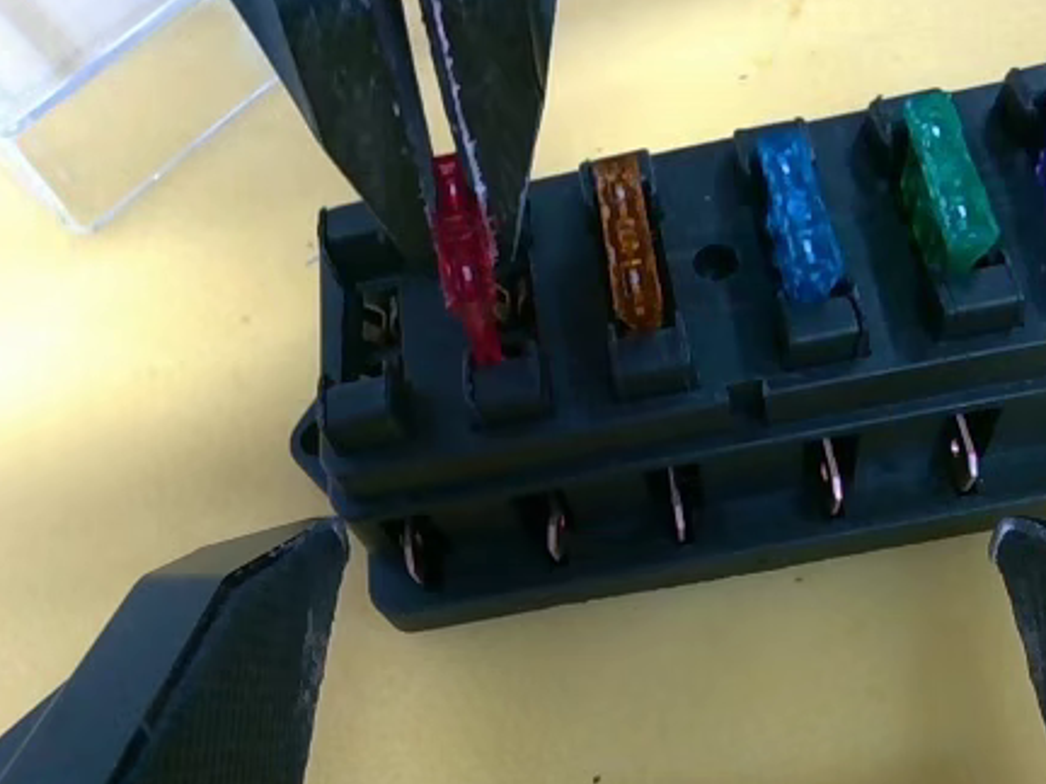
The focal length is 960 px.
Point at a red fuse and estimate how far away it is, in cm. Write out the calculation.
Pixel: (463, 235)
Edges: (450, 155), (482, 363)
Apparent size = sqrt((482 - 450)^2 + (363 - 155)^2) = 210 px
Actual size: about 2.2 cm
Depth = focal length * actual size / apparent size = 960 * 2.2 / 210 = 10.1 cm
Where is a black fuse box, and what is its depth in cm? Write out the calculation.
Pixel: (763, 434)
Edges: (698, 145), (784, 565)
Apparent size = sqrt((784 - 698)^2 + (565 - 145)^2) = 429 px
Actual size: about 5.3 cm
Depth = focal length * actual size / apparent size = 960 * 5.3 / 429 = 11.9 cm
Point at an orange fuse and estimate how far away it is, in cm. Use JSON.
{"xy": [618, 175], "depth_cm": 11.2}
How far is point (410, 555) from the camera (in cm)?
11.5
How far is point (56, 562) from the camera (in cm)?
13.9
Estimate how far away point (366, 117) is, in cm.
8.0
